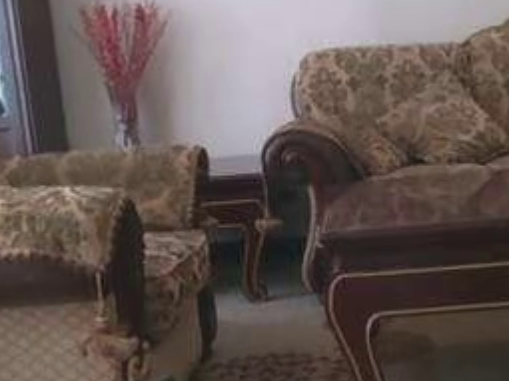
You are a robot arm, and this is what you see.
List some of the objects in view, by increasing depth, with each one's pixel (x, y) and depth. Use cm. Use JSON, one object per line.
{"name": "beige cushion", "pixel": [176, 264], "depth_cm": 185.1}
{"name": "wooden side table", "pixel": [234, 196], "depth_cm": 295.4}
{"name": "beige cushion", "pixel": [374, 150], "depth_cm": 296.1}
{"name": "beige cushion", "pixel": [442, 124], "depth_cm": 318.5}
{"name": "beige cushion", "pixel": [342, 88], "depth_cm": 338.6}
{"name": "vase with red flowers", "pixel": [122, 38], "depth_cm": 357.2}

